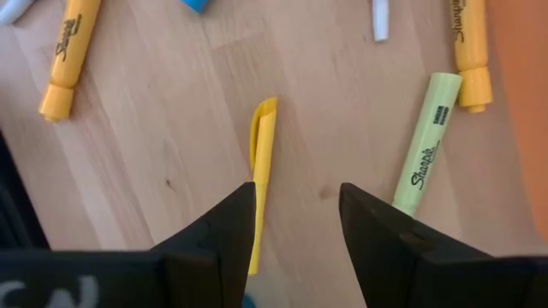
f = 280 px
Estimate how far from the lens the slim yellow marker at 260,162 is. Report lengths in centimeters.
Looks like 20 cm.
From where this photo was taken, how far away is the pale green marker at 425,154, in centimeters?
19 cm or so.
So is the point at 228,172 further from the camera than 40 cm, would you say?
nope
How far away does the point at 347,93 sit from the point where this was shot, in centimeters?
Close to 20 cm.
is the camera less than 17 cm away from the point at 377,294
yep
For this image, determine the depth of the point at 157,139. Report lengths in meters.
0.22 m.
